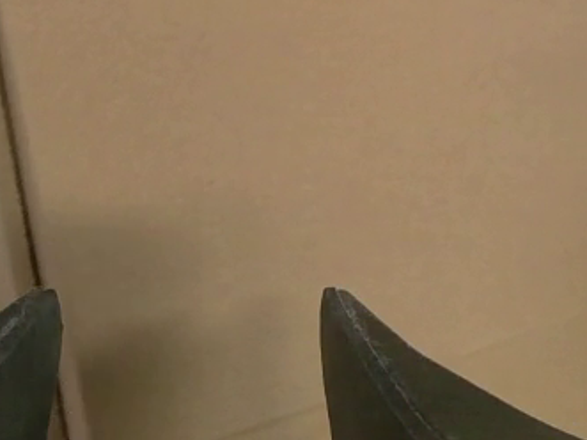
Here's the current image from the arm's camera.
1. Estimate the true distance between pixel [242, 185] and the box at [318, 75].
3.9cm
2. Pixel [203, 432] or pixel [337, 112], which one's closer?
pixel [203, 432]
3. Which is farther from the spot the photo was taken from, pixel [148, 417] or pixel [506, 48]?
pixel [506, 48]
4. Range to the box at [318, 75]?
20.3cm
